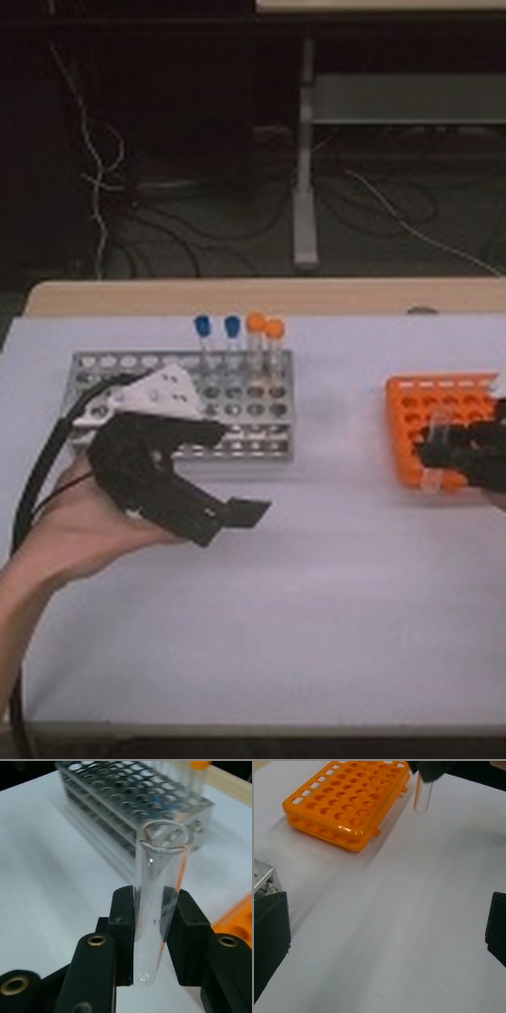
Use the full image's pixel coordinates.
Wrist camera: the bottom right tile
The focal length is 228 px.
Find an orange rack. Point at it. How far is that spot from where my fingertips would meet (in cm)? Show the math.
Where the fingertips would meet: at (388, 900), depth ≈ 11.2 cm
Orange rack: at (346, 800), depth ≈ 32.6 cm
Forward = object depth - fingertip depth = 32.6 - 11.2 = 21.4 cm
Right of the fingertips ≈ -3.9 cm
Down from the fingertips ≈ -13.1 cm
Total distance = sqrt(forward^2 + right^2 + down^2) = sqrt(21.4^2 + (-3.9)^2 + (-13.1)^2) = 25.4 cm
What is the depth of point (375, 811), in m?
0.319
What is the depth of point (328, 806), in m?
0.314
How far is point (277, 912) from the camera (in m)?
0.085
